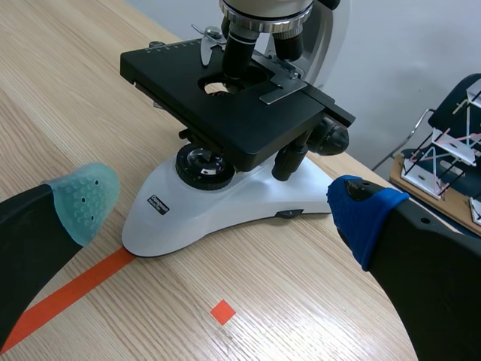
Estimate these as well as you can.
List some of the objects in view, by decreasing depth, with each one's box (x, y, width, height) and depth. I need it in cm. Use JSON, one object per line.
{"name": "brown wooden board", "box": [390, 154, 91, 82], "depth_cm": 110.9}
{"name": "orange square sticker", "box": [210, 299, 26, 27], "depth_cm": 30.3}
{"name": "orange tape strip", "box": [0, 247, 136, 107], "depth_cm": 25.4}
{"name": "white and black microscope", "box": [120, 0, 235, 257], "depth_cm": 23.8}

